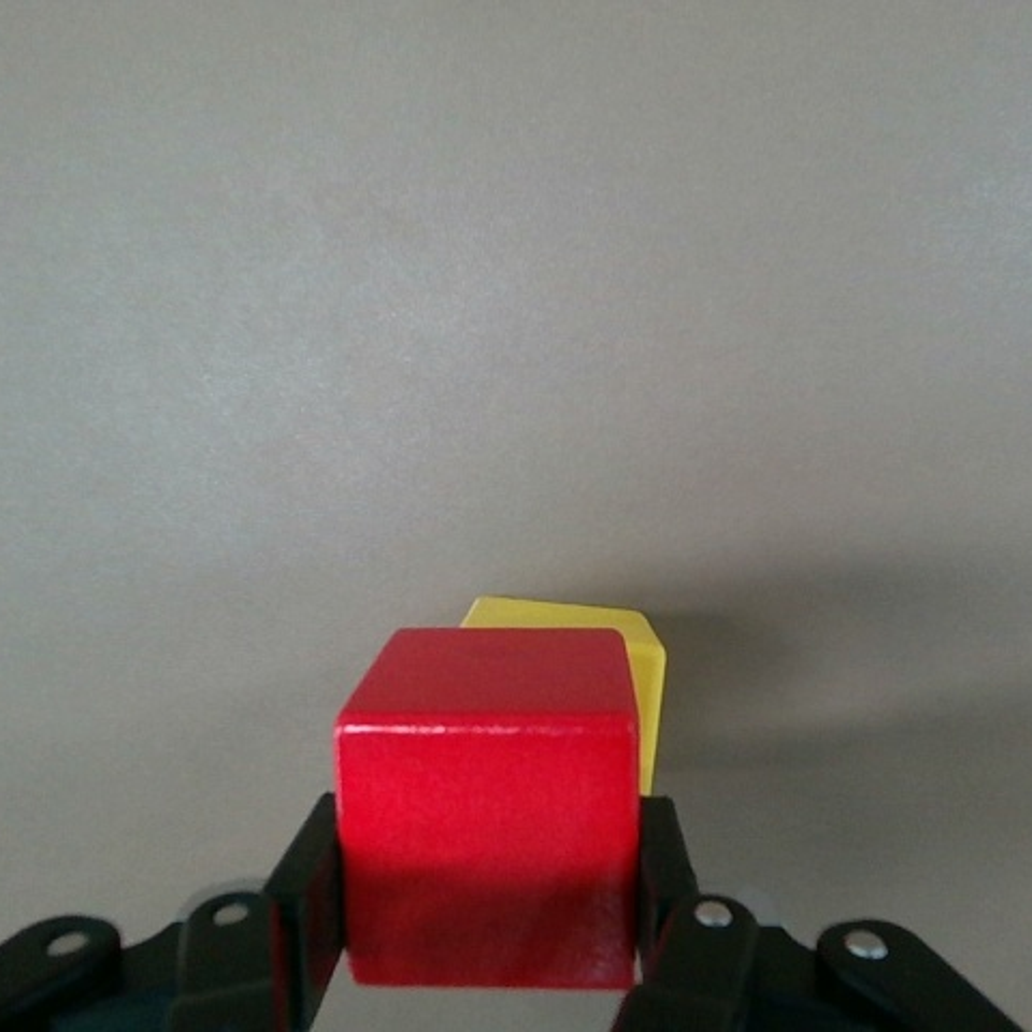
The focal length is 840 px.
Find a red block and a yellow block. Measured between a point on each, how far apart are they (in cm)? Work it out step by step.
Red block: pixel (484, 742), depth ≈ 13.1 cm
Yellow block: pixel (493, 611), depth ≈ 23.1 cm
Gap in the image plane ≈ 1.2 cm
Depth gap = 23.1 − 13.1 = 10.0 cm
Total distance = √(gap in the image plane² + depth gap²) = √(1.2² + 10.0²) = 10.1 cm
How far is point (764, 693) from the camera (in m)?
0.246
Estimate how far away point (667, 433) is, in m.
0.239
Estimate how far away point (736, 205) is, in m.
0.233
